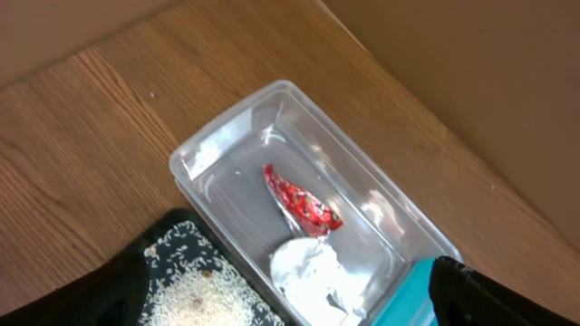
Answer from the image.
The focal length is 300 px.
What's the depth to the red shiny wrapper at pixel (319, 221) in cm?
Answer: 40.1
lateral offset of the red shiny wrapper from the gripper fingers in cm? Positive means left.
Answer: -3.9
